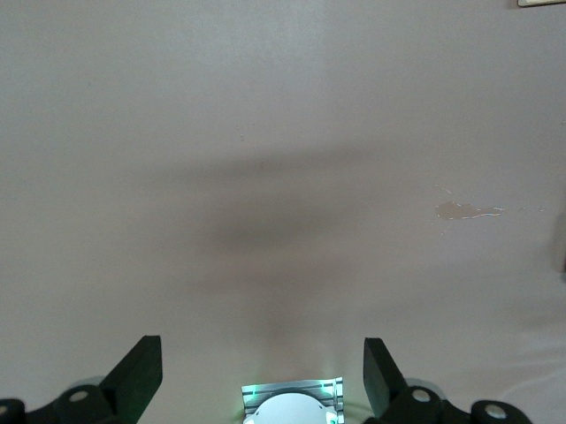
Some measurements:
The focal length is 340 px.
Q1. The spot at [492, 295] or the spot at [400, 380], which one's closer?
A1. The spot at [400, 380].

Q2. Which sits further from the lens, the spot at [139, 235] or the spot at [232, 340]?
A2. The spot at [232, 340].

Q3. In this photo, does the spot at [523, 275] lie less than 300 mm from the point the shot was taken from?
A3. Nope.

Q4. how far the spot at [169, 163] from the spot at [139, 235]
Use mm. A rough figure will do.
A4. Approx. 126 mm.

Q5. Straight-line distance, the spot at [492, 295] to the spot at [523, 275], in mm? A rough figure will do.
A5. Approx. 61 mm.

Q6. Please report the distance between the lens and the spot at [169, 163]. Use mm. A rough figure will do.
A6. Approx. 490 mm.

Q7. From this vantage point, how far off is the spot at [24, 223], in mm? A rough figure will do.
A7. Approx. 510 mm.

